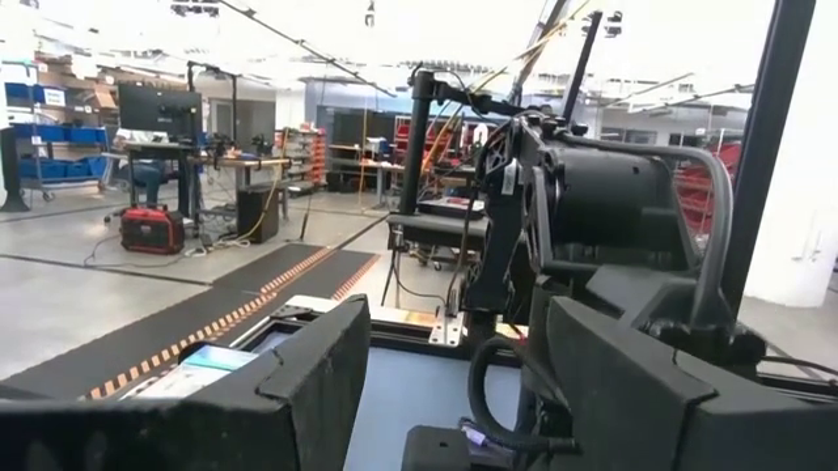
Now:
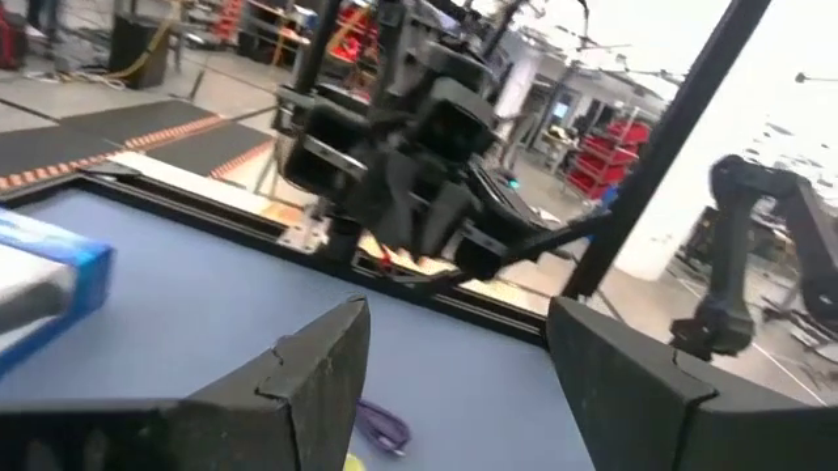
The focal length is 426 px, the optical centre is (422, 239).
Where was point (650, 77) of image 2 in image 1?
[725, 95]
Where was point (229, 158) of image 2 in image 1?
[343, 282]
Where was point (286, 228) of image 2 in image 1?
[431, 329]
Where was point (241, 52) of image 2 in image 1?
[331, 189]
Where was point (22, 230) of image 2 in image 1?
hidden
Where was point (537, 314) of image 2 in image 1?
hidden
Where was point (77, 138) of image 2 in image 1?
[226, 294]
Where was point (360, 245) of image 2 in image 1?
[497, 330]
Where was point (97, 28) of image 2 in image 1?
[225, 203]
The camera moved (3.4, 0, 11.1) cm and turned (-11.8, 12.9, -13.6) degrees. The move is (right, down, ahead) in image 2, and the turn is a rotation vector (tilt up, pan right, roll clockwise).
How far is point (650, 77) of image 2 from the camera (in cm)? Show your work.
Same point in image 1: (725, 95)
Lens distortion: small
Corrected for the turn = (725, 95) rotated by (11.8, -12.9, 13.6) degrees = (647, 79)
Shift in x = 647 - 650 = -3 px, too small to triangulate
Depth by eye ≈ 440.9 cm
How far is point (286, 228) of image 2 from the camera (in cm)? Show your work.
Same point in image 1: (431, 329)
Lens distortion: small
Corrected for the turn = (431, 329) rotated by (11.8, -12.9, 13.6) degrees = (324, 230)
Shift in x = 324 - 286 = 38 px
Pixels from centre = 324 - 422 = -98 px
Depth = (focal length × move right - pixels from centre × move ahead) / shift = (426 × 3.4 - (-98) × 11.1) / 38 = (1448.4 - (-1087.8)) / 38 = 2536.2 / 38 = 66.7 cm
